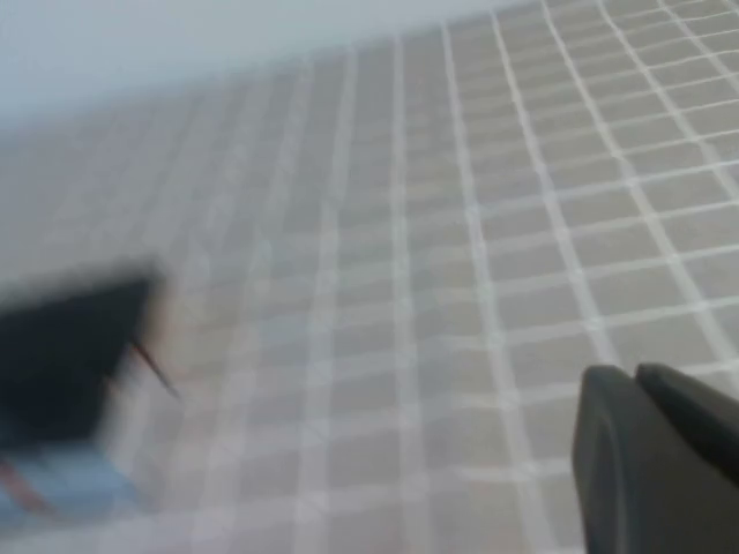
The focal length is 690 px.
Of the surface at (508, 148) and the surface at (263, 177), the lower depth value goes to the surface at (508, 148).
From the lens, the surface at (635, 120) is about 498 millimetres away.
The 3D distance between the surface at (610, 35) and the surface at (497, 347) comes to 410 millimetres.
The distance from the surface at (635, 120) to the surface at (508, 148) is 89 millimetres.
Out of the surface at (610, 35) and the surface at (435, 232), closest to the camera is the surface at (435, 232).
Measured from the camera, the surface at (570, 112) is 536 millimetres away.
